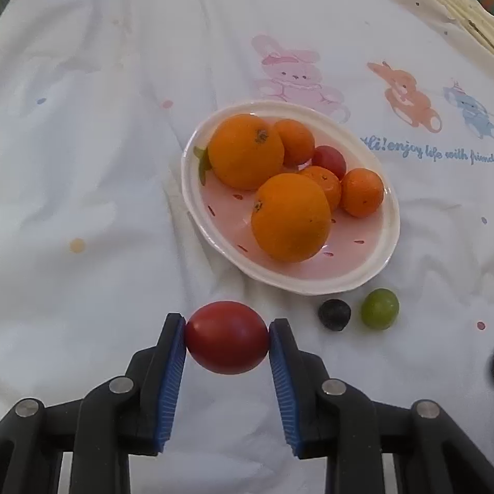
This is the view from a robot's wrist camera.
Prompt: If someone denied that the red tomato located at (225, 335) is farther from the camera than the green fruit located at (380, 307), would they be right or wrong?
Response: right

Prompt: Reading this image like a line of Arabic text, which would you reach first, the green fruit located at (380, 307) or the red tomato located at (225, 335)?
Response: the green fruit

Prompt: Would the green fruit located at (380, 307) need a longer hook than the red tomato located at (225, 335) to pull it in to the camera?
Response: yes

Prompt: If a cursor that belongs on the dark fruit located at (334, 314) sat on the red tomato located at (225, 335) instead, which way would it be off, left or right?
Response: left

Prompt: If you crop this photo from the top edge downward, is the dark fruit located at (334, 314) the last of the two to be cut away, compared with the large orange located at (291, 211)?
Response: yes

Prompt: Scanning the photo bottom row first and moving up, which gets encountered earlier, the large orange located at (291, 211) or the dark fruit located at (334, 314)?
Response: the dark fruit

